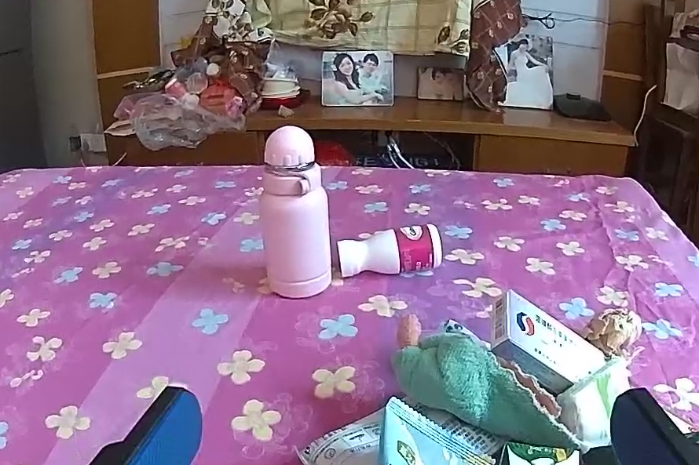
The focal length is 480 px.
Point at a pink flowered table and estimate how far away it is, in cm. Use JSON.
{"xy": [12, 281], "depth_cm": 48.3}
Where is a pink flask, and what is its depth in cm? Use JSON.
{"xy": [294, 218], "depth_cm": 44.8}
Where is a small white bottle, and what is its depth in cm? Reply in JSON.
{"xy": [393, 251], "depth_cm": 51.1}
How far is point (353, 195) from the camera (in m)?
0.75
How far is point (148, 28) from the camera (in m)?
1.59
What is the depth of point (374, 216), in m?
0.68
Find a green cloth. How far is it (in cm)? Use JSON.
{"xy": [475, 383], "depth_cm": 29.4}
